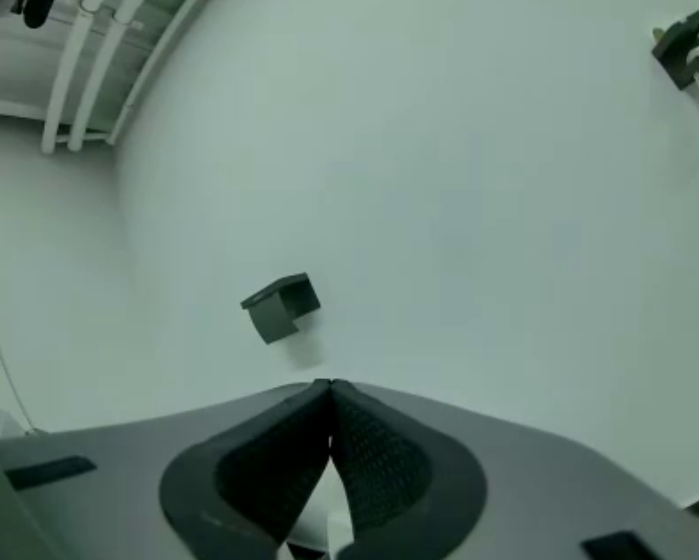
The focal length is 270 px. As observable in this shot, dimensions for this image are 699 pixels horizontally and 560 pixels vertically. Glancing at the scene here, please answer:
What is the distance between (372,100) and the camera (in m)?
0.555

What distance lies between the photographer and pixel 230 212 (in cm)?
82.1

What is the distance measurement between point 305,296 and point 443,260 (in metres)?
0.361

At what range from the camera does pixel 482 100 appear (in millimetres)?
450

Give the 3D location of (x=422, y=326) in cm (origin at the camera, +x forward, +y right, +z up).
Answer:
(58.3, 15.9, -10.2)

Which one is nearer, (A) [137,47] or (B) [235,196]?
(B) [235,196]

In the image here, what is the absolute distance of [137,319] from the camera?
121.6 centimetres

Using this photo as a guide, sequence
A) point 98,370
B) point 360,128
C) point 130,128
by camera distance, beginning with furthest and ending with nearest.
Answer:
1. point 130,128
2. point 98,370
3. point 360,128

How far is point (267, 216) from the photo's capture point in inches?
29.38

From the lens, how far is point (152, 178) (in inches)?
42.66

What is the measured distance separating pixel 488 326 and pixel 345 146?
1.693 ft

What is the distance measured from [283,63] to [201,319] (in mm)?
955

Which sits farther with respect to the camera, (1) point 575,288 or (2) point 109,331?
(2) point 109,331

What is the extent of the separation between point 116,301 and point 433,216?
1.571 meters

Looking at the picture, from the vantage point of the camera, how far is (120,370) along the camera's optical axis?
3.448 feet

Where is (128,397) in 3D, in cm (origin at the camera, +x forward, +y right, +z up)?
(103.4, -105.3, -60.3)

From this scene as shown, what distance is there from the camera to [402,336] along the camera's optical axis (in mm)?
606

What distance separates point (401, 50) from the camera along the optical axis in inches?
19.72

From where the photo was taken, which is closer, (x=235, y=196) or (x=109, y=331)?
(x=235, y=196)

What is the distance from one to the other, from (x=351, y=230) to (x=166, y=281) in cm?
95.3

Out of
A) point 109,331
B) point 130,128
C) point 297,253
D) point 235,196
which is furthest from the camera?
point 130,128

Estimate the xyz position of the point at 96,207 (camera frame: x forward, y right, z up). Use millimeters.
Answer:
(1211, -1542, 409)

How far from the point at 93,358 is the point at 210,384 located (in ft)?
2.182
